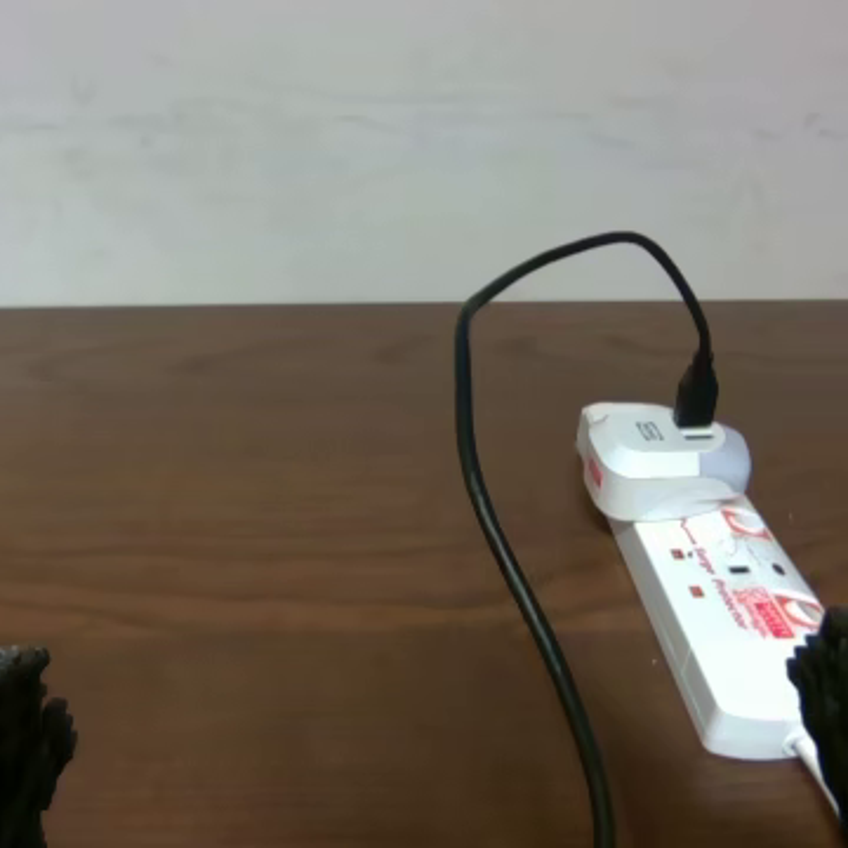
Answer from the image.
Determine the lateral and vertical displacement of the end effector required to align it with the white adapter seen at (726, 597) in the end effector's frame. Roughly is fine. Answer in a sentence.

To line the gripper up with the white adapter seen at (726, 597) in its own frame, it should move 0.13 metres right and 0.12 metres down.

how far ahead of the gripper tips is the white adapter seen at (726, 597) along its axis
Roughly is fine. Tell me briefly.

0.18 metres.

